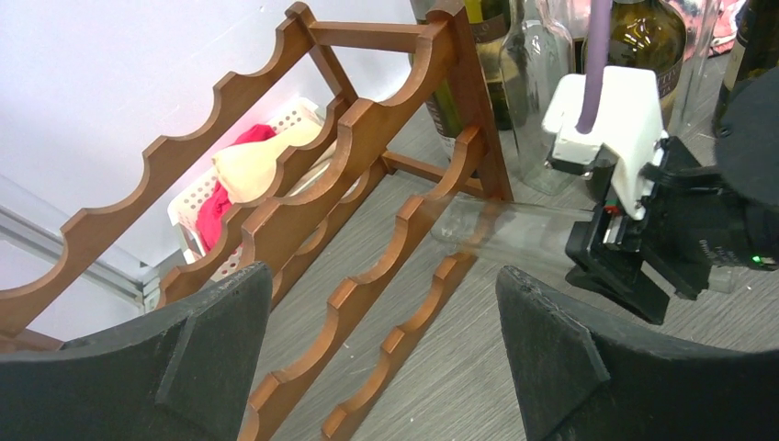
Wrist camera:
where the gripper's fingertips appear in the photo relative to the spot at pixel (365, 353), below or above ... above
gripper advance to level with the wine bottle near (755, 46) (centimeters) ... 26.2
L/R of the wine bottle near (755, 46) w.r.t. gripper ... right
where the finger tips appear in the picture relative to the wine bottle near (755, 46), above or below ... below
